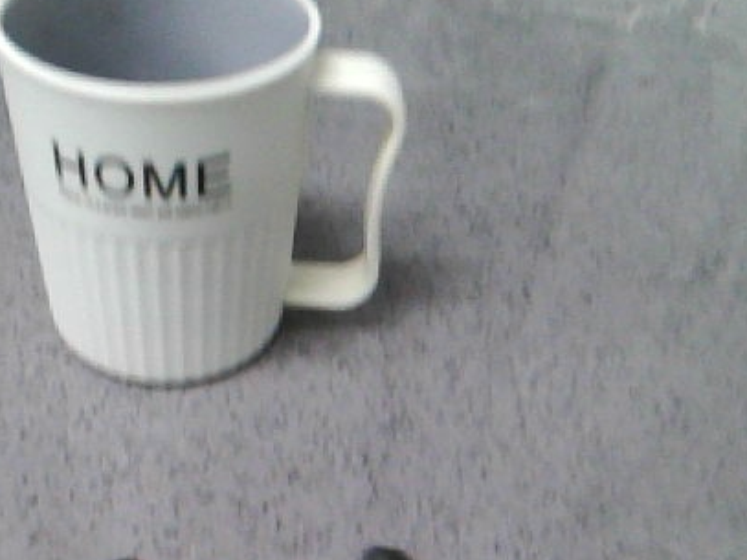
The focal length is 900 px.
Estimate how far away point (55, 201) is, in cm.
23.4
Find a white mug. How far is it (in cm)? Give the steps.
Position in the image: (175, 261)
Edges: (27, 192), (405, 109)
Span in pixels = √((405 - 27)² + (192 - 109)²) = 387 px
Physical span ≈ 10.3 cm
Distance = focal length × physical span / span in pixels = 900 × 10.3 / 387 = 24.0 cm
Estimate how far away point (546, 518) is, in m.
0.247
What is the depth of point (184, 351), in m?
0.266
